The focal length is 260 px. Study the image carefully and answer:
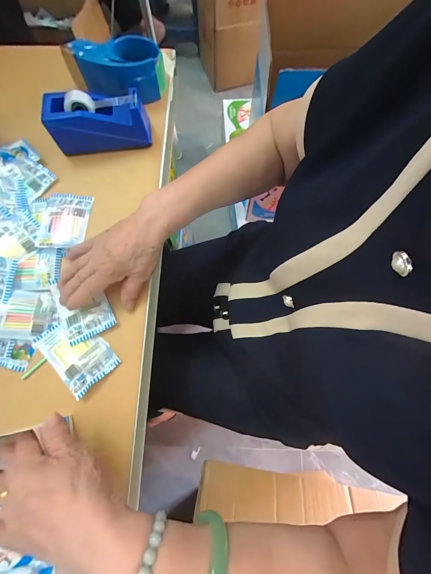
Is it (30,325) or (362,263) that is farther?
(30,325)

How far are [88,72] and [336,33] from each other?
0.51m

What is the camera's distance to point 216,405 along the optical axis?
0.49m

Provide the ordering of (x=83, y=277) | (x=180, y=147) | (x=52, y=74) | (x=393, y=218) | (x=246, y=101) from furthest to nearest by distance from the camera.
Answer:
(x=180, y=147) > (x=246, y=101) > (x=52, y=74) > (x=83, y=277) > (x=393, y=218)

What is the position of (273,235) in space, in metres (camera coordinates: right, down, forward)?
(0.070, -0.062, 0.308)

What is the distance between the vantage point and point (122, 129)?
41.1 centimetres

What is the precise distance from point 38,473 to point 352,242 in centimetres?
32.3

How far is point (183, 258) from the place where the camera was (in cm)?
53.7

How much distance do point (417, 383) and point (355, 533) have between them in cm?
15.6

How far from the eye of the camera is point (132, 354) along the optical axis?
1.180 feet

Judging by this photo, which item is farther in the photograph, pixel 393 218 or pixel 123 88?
pixel 123 88

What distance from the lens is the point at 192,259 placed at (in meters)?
0.53

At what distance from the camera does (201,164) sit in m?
0.36

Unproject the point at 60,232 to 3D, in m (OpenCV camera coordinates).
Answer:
(-0.233, -0.083, 0.389)

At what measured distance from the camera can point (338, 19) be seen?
520 mm

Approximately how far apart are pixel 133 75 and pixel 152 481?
105.3 cm

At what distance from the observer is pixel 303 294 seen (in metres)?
0.26

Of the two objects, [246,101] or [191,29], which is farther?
[191,29]

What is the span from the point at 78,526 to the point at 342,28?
0.88 meters

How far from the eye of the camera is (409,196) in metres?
0.17

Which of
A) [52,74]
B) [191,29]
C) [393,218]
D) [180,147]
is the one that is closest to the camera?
[393,218]

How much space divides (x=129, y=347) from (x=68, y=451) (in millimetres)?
139

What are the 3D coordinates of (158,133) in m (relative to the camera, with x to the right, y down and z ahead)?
(-0.107, -0.288, 0.484)
